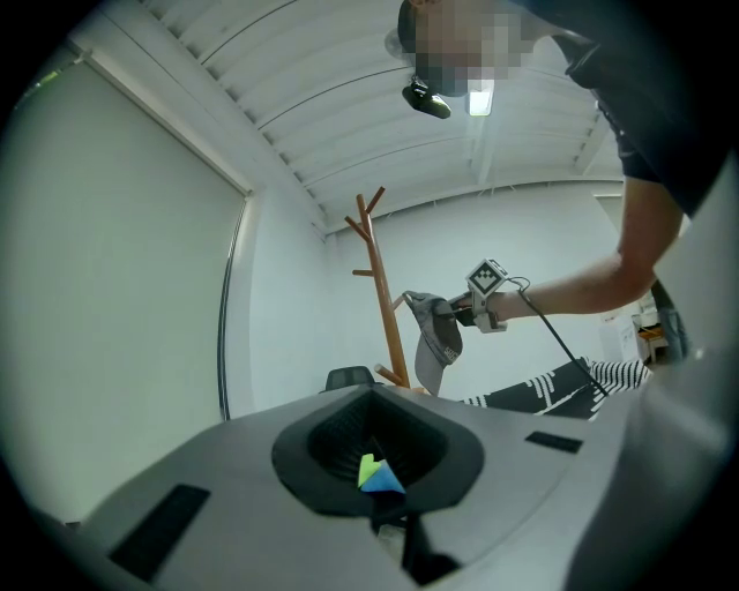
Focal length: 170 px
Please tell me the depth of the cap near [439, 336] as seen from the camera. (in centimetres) 41.3 centimetres
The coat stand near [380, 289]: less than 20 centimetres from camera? No
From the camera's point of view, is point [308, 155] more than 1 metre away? Yes
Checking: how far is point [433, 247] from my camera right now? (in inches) 76.0 inches
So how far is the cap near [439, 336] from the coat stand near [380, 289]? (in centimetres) 19.2 centimetres
